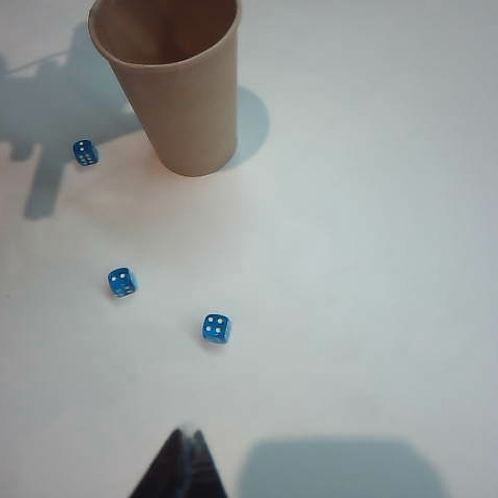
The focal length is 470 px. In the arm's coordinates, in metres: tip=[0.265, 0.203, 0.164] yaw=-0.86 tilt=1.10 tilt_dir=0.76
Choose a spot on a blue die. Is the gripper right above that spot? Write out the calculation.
Blue die: at (217, 324)
Where the gripper would land: (239, 489)
Gap right in the image ≈ -0.010 m
Gap up in the image ≈ 0.071 m
Image right, in the arm's axes = (cos(yaw), sin(yaw)) = (cos(-0.86), sin(-0.86)) = (0.652, -0.758)
Image up, in the arm's axes = (-sin(yaw), cos(yaw)) = (0.758, 0.652)
Move = gap right × image right + gap up × image up = -0.010 × (0.652, -0.758) + 0.071 × (0.758, 0.652) = (0.047, 0.054) m
Goal = tip + move = (0.265, 0.203) + (0.047, 0.054) = (0.312, 0.257) m
Distance to move = √(0.047² + 0.054²) = 0.072 m
Lined up (within 0.02 m)? 0.072 ≥ 0.02, so no
